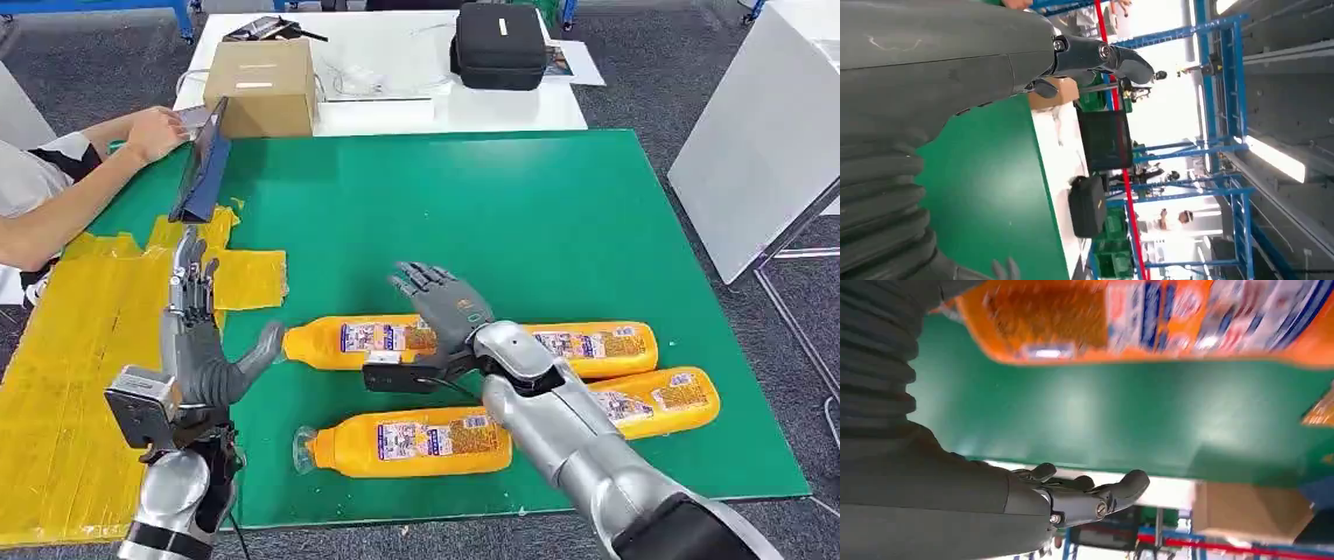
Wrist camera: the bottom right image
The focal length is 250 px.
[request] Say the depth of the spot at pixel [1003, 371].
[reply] about 28.1 cm
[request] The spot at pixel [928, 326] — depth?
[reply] about 22.6 cm
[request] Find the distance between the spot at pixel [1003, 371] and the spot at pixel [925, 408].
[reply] about 21.8 cm
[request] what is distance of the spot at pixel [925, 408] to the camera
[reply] about 41.0 cm
